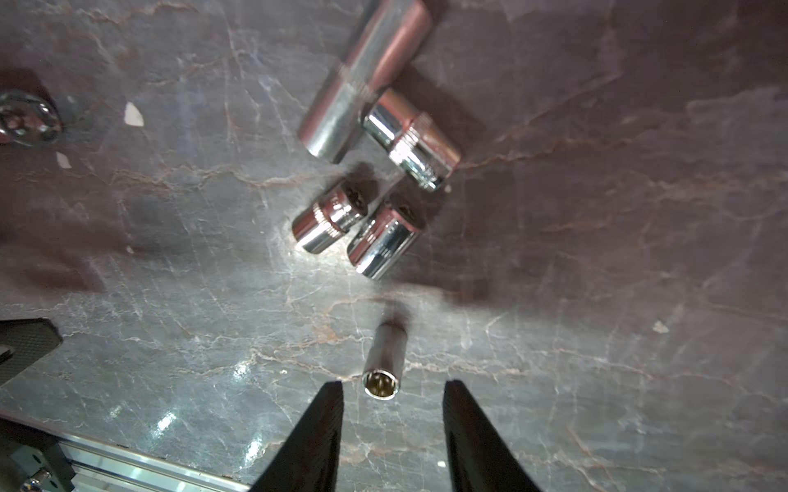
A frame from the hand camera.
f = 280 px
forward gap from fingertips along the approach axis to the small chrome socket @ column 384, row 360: 1.7 centimetres
